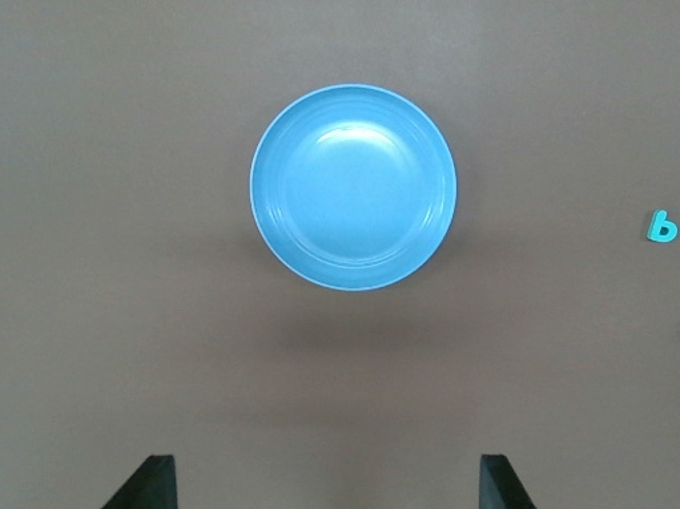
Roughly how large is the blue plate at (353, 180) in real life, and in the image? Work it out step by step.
Real size ≈ 19.5 cm
Edges: (353, 85), (353, 290)
Apparent size = 290 - 85 = 205 px
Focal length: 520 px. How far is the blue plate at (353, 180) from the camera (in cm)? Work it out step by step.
Depth = focal length × real size / apparent size = 520 × 19.5 / 205 = 49.5 cm
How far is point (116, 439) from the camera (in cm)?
59.8
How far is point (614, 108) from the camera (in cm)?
49.1
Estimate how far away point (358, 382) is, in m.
0.572
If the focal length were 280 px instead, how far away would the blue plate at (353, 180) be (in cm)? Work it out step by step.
Depth = focal length × real size / apparent size = 280 × 19.5 / 205 = 26.6 cm
